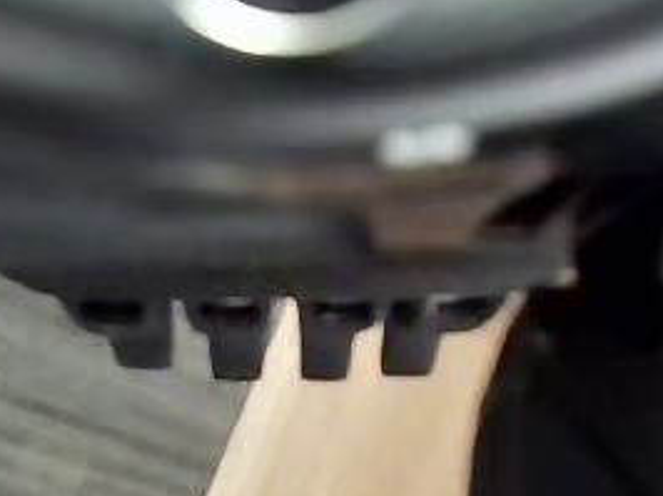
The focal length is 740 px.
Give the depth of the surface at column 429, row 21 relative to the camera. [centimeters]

4.7 cm

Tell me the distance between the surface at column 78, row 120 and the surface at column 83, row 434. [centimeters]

60.9 cm

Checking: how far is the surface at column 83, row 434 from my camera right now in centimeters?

60.1 cm

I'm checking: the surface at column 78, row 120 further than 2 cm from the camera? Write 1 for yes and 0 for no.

1

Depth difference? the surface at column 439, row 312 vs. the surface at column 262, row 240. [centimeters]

3.8 cm

